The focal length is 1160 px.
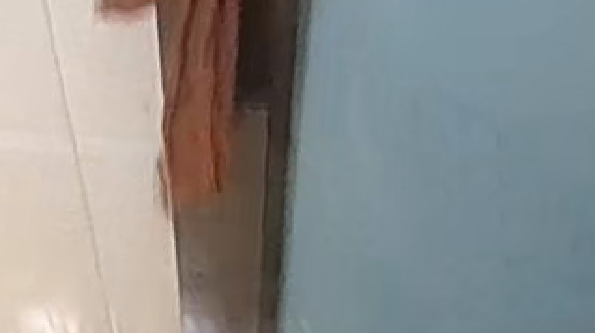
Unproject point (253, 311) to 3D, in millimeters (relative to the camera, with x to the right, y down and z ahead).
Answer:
(-34, 111, 890)

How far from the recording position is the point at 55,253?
134.5 centimetres

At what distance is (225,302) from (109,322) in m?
0.415

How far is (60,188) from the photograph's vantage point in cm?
133.2

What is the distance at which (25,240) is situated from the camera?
1.349m

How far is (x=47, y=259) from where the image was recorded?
4.427 ft

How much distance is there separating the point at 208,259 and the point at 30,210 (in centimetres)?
54.3

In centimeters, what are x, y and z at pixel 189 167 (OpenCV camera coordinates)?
(-6.2, 0.1, 66.1)

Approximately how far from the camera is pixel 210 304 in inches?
36.23

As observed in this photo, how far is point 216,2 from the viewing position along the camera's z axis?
57.0 cm

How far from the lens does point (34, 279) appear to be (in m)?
1.360

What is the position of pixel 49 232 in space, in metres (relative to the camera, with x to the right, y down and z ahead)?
(-0.292, 0.079, 1.345)

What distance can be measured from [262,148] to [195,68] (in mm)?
119

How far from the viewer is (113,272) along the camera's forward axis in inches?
51.34

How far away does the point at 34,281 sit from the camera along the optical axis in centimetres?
136.0

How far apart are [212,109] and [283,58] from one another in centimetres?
5.2
